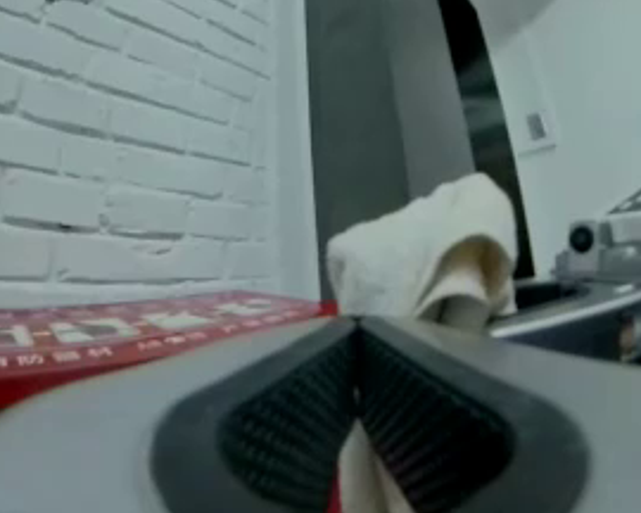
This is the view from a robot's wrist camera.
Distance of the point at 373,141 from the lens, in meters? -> about 0.57 m
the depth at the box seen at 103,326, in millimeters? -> about 295 mm
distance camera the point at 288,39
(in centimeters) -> about 65 cm
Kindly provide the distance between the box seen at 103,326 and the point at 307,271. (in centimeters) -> about 39 cm
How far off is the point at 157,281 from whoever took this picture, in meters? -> about 0.47 m
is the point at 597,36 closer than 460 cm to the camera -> yes
